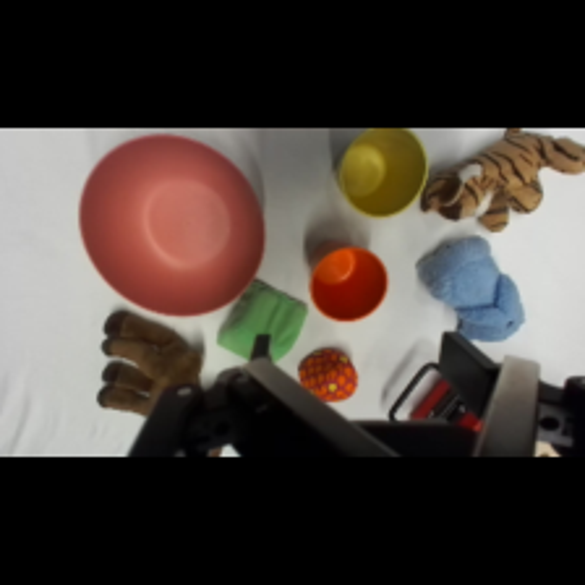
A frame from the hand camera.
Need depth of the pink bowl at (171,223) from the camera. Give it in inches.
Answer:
14.2
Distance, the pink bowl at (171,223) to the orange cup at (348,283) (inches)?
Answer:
8.7
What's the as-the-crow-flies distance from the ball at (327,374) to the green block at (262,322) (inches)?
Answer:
4.2
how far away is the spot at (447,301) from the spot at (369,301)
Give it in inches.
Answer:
4.0
